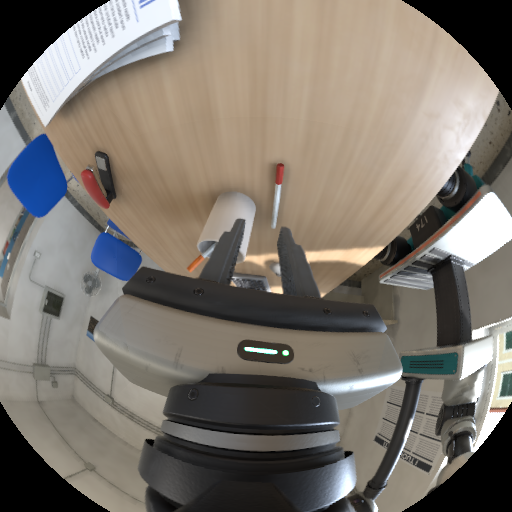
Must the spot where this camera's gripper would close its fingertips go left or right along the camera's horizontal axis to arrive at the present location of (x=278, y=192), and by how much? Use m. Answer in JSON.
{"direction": "right", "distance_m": 0.026}

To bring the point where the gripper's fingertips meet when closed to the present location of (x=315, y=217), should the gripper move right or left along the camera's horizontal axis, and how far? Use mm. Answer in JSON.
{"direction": "right", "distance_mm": 96}

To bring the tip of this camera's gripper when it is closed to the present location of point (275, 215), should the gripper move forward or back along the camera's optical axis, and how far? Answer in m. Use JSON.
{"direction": "forward", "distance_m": 0.089}

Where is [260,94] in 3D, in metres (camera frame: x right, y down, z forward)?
(0.005, -0.166, 0.129)

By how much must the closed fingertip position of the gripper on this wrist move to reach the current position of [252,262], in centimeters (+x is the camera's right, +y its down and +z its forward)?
(-1.7, 4.7, 30.6)

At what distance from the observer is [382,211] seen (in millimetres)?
232

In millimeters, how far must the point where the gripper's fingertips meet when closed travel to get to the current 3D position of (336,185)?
128

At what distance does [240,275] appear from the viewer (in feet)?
1.985

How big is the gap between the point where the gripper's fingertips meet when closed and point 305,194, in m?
0.103

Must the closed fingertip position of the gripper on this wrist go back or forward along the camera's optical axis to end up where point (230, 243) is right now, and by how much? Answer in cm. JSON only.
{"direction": "back", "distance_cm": 6.8}

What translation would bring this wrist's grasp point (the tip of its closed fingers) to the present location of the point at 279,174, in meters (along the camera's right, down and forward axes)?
(0.024, -0.079, 0.008)

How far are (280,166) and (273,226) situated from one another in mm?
134

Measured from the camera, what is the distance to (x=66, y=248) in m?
1.581

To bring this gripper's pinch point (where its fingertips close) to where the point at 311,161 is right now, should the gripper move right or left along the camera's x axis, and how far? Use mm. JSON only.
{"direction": "right", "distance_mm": 63}

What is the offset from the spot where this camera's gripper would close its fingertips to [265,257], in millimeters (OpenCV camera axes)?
(18, 32, 260)

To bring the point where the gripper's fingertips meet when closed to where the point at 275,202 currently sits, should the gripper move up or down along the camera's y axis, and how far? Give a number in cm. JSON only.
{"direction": "up", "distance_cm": 5.5}

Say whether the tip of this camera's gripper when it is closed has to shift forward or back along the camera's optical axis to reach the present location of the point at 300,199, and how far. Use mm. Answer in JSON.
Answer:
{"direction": "forward", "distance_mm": 54}

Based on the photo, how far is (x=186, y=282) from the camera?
75 millimetres
